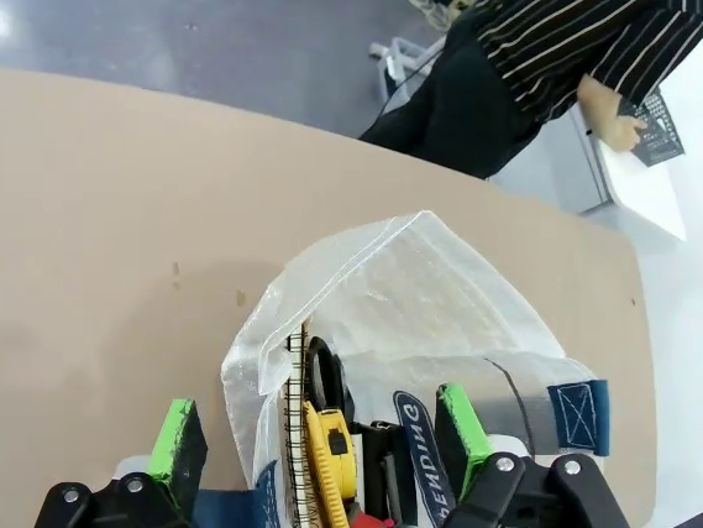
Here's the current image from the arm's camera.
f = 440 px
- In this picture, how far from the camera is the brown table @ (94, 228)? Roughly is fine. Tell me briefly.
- The brown table @ (94, 228) is at a depth of 32cm.
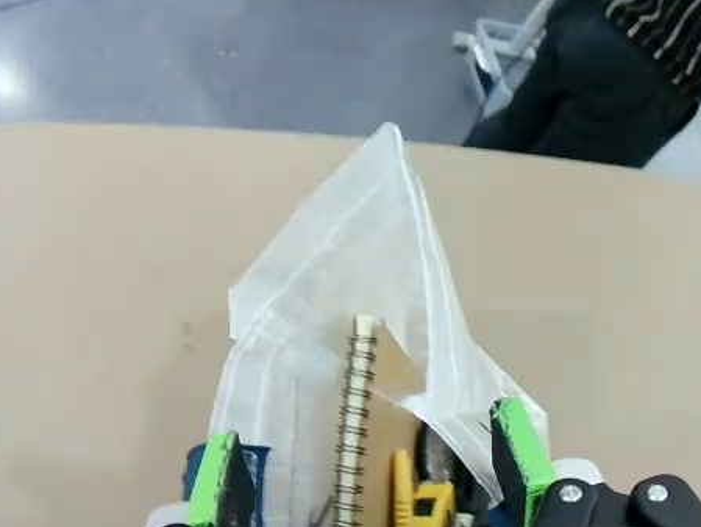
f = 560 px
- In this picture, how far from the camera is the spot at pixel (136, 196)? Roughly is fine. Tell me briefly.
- The spot at pixel (136, 196) is at a depth of 40cm.
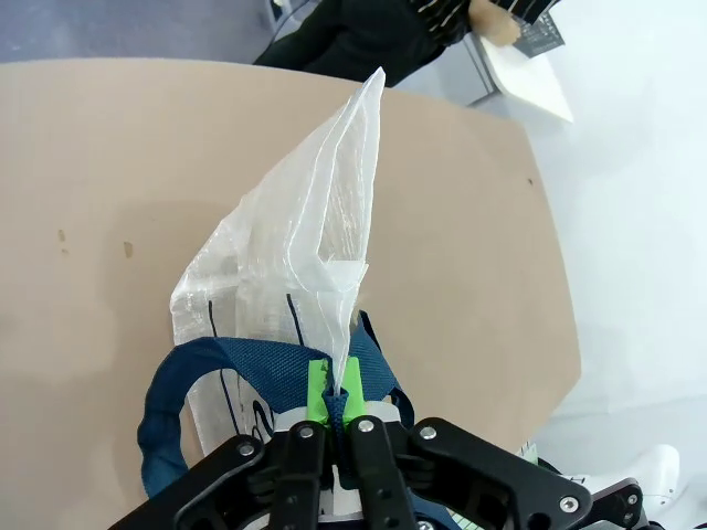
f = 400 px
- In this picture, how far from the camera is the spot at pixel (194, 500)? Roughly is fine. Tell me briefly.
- The spot at pixel (194, 500) is at a depth of 8cm.
